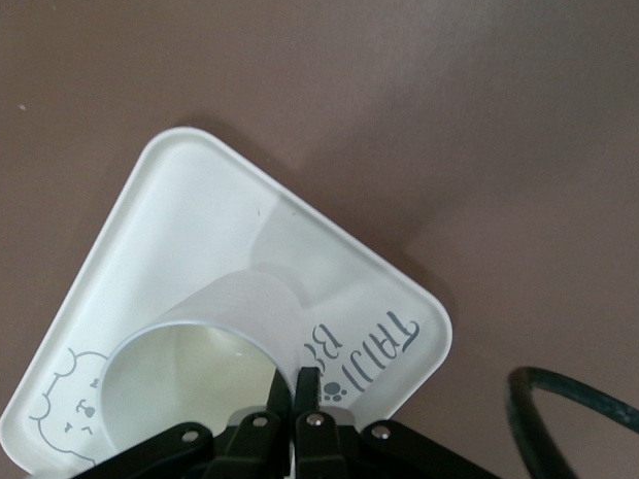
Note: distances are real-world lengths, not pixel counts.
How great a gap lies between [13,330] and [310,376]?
0.898 feet

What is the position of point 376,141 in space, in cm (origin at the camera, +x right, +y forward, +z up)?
(3.3, 23.0, 5.6)

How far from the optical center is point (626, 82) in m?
0.204

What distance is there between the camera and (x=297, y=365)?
156mm

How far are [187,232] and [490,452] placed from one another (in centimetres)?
25.1

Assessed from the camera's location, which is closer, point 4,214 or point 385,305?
point 385,305

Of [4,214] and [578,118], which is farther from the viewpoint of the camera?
[4,214]

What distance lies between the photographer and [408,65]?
0.713 ft

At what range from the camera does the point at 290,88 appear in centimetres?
22.9

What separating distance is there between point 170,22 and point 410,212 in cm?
17.8

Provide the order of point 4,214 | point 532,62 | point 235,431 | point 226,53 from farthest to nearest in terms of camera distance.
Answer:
point 4,214
point 226,53
point 532,62
point 235,431

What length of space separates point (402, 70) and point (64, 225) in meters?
0.241

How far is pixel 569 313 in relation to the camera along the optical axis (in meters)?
0.236

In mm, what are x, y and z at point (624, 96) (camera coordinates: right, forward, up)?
(159, 206, 75)

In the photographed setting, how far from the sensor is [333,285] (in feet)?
0.820

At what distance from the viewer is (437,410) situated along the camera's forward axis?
0.265 metres

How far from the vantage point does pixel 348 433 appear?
0.118 metres

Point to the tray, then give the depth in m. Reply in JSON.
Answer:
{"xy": [188, 221], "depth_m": 0.255}
